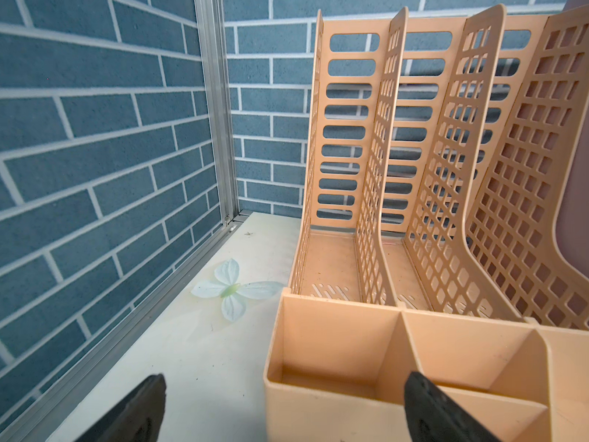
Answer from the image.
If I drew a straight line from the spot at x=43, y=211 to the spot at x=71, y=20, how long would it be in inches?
7.0 in
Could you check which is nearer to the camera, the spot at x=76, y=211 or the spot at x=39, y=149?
the spot at x=39, y=149
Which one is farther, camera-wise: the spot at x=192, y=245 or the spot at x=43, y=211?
the spot at x=192, y=245
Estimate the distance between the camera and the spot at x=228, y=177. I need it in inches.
20.5 in
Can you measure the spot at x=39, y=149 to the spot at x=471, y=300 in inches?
16.7 in
